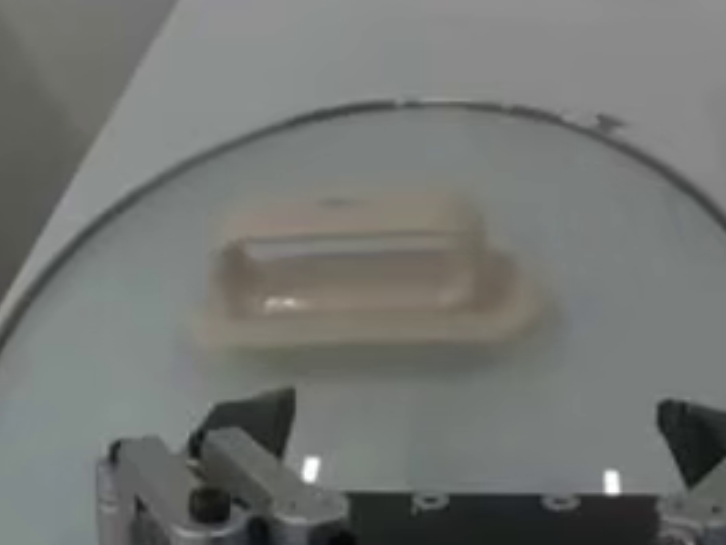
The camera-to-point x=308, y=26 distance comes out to 48.6 centimeters.
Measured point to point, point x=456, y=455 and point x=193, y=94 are 25.3 centimeters apart.
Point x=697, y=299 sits 31.2 centimeters from the camera.
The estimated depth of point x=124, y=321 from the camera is 34.9 centimeters.
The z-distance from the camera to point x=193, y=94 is 45.7 centimeters.
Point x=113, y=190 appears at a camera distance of 41.3 centimeters.
